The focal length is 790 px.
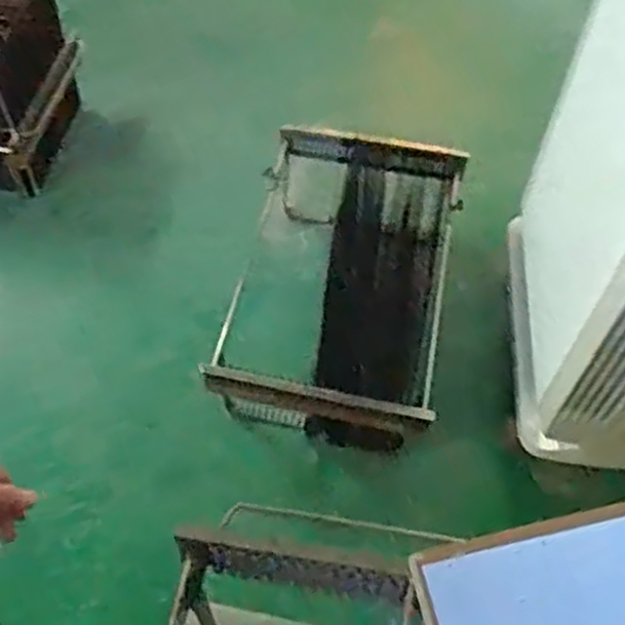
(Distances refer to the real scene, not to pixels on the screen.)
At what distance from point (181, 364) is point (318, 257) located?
42.9 cm

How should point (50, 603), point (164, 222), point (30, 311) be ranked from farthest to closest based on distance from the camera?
point (164, 222) → point (30, 311) → point (50, 603)

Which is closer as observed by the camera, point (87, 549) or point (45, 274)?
point (87, 549)

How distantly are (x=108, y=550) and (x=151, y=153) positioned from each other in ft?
3.49

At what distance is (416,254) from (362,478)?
0.53 metres

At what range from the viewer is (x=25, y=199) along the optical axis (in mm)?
2011

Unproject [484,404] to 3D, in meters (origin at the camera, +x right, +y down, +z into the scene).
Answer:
(0.402, 0.214, 1.860)

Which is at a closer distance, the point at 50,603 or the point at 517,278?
the point at 50,603

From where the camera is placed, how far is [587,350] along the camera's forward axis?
4.148 feet

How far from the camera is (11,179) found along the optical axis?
6.513 ft

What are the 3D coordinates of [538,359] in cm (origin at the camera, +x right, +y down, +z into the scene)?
(52.0, 10.7, 183.2)

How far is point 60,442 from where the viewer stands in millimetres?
1668

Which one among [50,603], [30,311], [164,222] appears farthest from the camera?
[164,222]

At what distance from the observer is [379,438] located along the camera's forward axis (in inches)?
66.53

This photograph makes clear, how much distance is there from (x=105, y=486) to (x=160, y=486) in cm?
11.3

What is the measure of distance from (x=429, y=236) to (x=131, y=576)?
0.97 m

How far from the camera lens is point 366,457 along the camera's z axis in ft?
5.51

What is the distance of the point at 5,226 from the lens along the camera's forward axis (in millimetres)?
1950

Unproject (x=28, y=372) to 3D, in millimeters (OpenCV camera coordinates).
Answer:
(-633, 131, 1739)

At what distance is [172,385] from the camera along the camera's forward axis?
5.706ft

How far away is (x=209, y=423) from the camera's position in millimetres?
1684

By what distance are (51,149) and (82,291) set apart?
0.42m

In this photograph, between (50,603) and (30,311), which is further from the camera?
(30,311)
